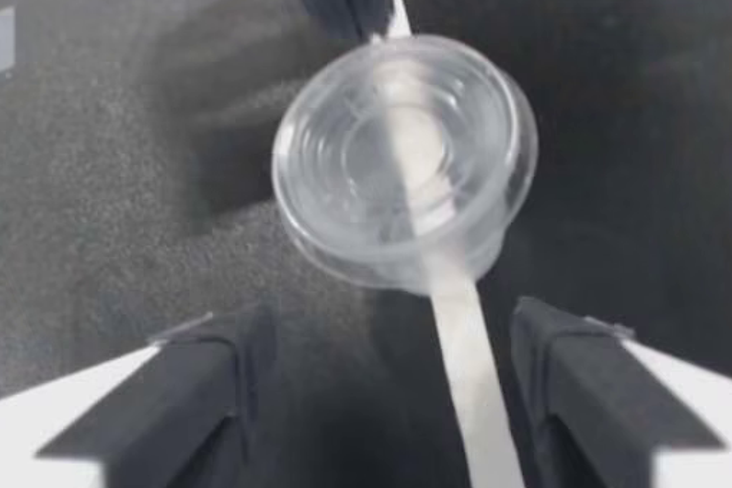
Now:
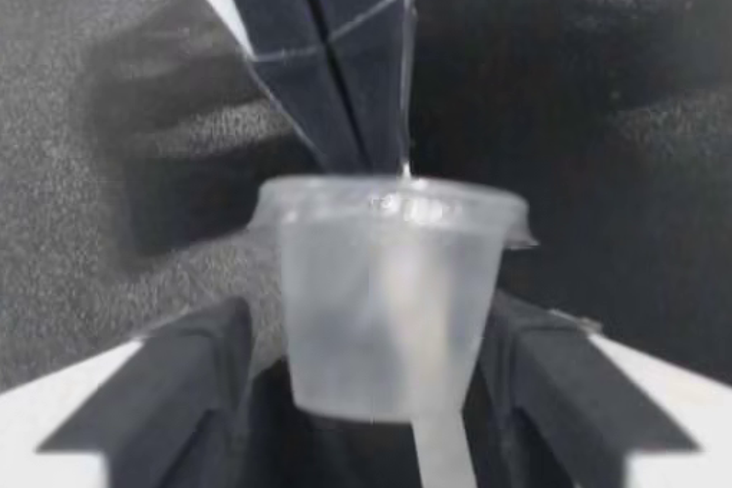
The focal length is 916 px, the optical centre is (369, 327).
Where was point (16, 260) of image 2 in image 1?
[82, 214]
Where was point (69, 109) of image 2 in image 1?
[129, 77]
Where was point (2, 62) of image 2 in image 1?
[66, 39]
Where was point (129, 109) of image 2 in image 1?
[186, 74]
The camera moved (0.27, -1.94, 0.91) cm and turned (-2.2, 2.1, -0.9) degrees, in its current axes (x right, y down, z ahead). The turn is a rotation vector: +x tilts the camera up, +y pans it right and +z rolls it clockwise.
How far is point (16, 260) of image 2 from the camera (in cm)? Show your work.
In image 1: (82, 214)
Lens distortion: small
With the camera's turn undone = (82, 214) rotated by (2.2, -2.1, 0.9) degrees = (45, 172)
Disparity in y = 172 - 260 = -88 px
Pixels from centre = 172 - 327 = -155 px
Depth = (focal length * move down - pixels from centre * move ahead) / disparity = (916 * (-1.94) - (-155) * 0.91) / (-88) = (-1777.04 - (-141.05)) / (-88) = -1635.99 / (-88) = 18.6 cm
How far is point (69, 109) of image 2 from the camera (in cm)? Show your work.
In image 1: (129, 77)
Lens distortion: small
With the camera's turn undone = (129, 77) rotated by (2.2, -2.1, 0.9) degrees = (94, 32)
Disparity in y = 32 - 109 = -77 px
Pixels from centre = 32 - 327 = -295 px
Depth = (focal length * move down - pixels from centre * move ahead) / disparity = (916 * (-1.94) - (-295) * 0.91) / (-77) = (-1777.04 - (-268.45)) / (-77) = -1508.59 / (-77) = 19.6 cm
